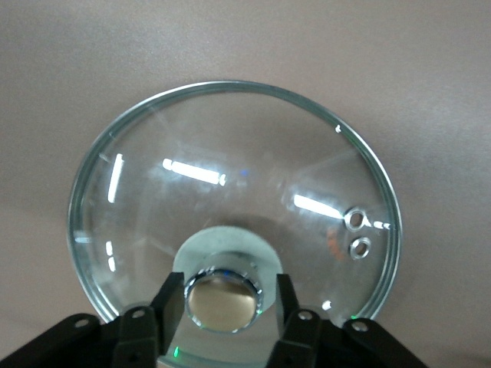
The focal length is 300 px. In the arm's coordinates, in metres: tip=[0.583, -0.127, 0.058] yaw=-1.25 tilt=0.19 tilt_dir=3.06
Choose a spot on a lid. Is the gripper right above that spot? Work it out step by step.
Lid: pixel (231, 199)
Where the gripper would land: (229, 299)
Error right in the picture ≈ -0.005 m
Error up in the picture ≈ 0.039 m
Picture right, in the arm's axes = (cos(yaw), sin(yaw)) = (cos(-1.25), sin(-1.25)) = (0.315, -0.949)
Picture up, in the arm's axes = (-sin(yaw), cos(yaw)) = (0.949, 0.315)
Move = error right * picture right + error up * picture up = -0.005 * (0.315, -0.949) + 0.039 * (0.949, 0.315) = (0.035, 0.017) m
Target = tip + move = (0.583, -0.127) + (0.035, 0.017) = (0.618, -0.110) m
Length of the move = sqrt(0.035^2 + 0.017^2) = 0.039 m
Lined up (within 0.02 m)? 0.039 >= 0.02, so no
